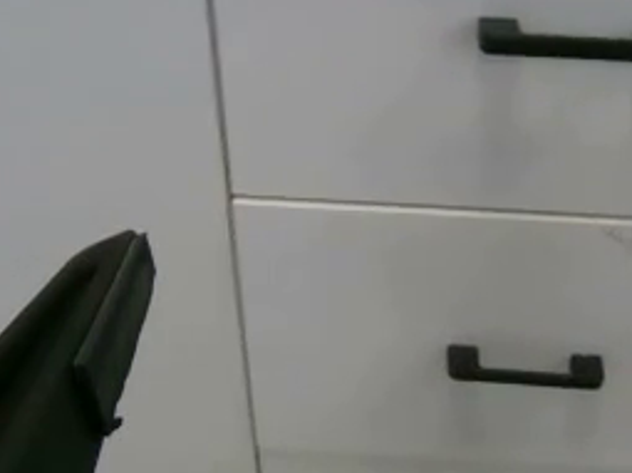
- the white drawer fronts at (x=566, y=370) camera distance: 50.8 centimeters
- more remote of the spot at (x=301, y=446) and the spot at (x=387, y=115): The spot at (x=301, y=446)
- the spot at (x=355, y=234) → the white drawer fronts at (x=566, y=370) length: 16.9 centimeters
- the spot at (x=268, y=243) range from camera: 47.7 centimeters
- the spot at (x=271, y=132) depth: 44.0 centimeters
